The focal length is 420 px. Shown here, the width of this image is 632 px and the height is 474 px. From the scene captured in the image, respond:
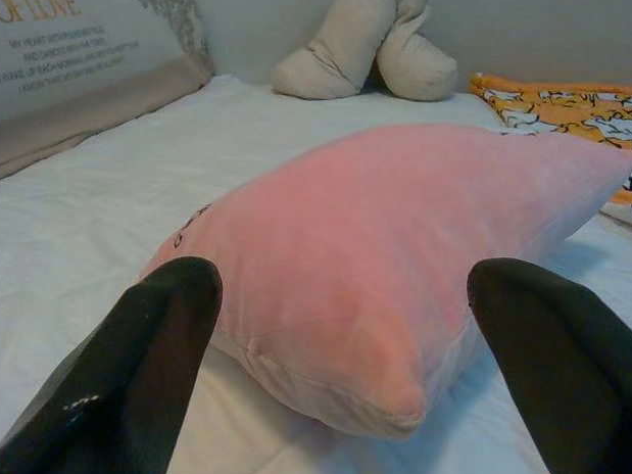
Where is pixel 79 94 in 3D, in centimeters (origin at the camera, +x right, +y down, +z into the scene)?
(-44.5, -26.8, 77.8)

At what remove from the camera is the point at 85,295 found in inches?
14.87

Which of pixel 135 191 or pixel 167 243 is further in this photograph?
pixel 135 191

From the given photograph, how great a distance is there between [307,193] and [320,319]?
89mm

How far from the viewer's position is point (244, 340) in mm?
236

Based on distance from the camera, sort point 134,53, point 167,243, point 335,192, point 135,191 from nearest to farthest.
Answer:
1. point 335,192
2. point 167,243
3. point 135,191
4. point 134,53

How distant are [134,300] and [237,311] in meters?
0.170

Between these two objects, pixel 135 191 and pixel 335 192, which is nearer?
pixel 335 192

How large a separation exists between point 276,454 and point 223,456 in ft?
0.106

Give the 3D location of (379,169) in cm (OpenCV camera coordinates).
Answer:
(4.2, -4.5, 27.6)

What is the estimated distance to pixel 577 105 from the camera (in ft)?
3.176

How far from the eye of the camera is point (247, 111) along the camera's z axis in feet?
3.023

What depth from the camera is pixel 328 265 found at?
21.1cm

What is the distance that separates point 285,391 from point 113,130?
29.72 inches

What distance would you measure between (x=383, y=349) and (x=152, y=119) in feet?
2.783

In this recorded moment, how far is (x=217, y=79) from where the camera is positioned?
1234 millimetres

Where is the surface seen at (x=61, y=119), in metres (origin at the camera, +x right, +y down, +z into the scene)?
(-0.457, -0.212, 0.744)

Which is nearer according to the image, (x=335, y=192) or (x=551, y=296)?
(x=551, y=296)

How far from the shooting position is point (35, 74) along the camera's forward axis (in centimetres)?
69.8

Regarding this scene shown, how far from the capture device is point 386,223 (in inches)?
9.06

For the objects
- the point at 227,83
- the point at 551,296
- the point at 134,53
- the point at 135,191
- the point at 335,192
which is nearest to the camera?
the point at 551,296

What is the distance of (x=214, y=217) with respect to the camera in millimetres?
290

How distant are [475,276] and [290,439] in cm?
20.2
